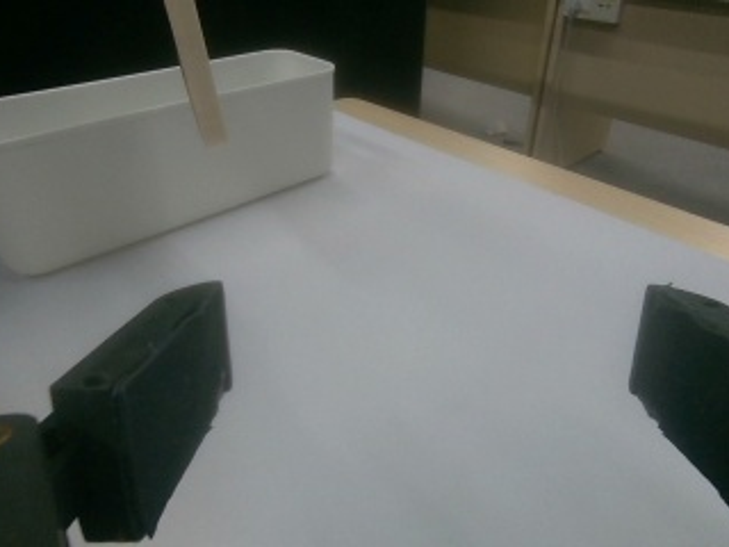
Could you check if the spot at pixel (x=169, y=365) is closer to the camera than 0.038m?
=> Nope
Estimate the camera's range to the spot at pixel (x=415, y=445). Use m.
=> 0.230m
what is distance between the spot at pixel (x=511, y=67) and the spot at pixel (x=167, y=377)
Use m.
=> 1.955m
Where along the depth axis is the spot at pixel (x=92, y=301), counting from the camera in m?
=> 0.319m
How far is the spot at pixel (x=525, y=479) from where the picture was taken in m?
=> 0.214m
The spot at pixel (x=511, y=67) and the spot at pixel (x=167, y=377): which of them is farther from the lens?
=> The spot at pixel (x=511, y=67)
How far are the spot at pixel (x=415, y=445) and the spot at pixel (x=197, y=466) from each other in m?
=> 0.099m
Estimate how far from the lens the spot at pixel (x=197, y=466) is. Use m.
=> 0.225m
